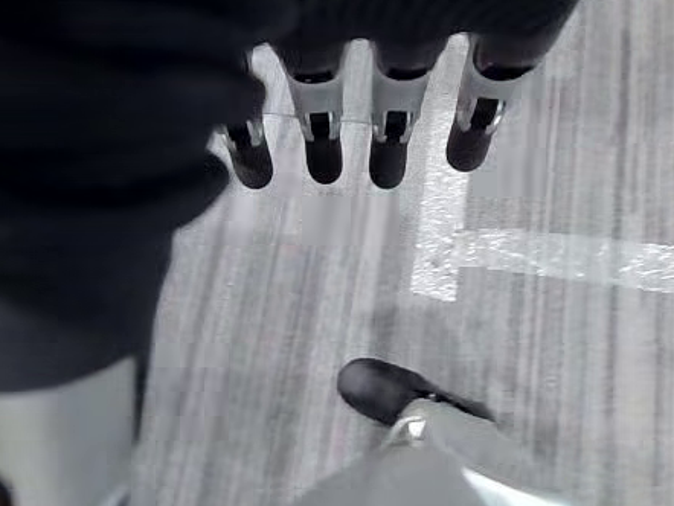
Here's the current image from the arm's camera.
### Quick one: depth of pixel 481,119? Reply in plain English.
Along the camera's viewing axis, pixel 481,119 is 5.9 inches out.

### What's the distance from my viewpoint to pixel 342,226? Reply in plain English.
Along the camera's viewing axis, pixel 342,226 is 24.4 inches out.

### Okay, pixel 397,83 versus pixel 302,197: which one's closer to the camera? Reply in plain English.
Of pixel 302,197 and pixel 397,83, the one nearer the lens is pixel 397,83.

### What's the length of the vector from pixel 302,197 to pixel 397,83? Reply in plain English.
The distance separating pixel 302,197 and pixel 397,83 is roughly 19.8 inches.

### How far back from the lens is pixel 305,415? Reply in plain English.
The depth of pixel 305,415 is 22.9 inches.

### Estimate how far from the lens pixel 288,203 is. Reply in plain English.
Pixel 288,203 has a depth from the camera of 25.1 inches.

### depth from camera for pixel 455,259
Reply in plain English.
The z-distance from the camera to pixel 455,259 is 23.2 inches.

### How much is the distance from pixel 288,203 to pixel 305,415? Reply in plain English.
Pixel 288,203 and pixel 305,415 are 10.5 inches apart.

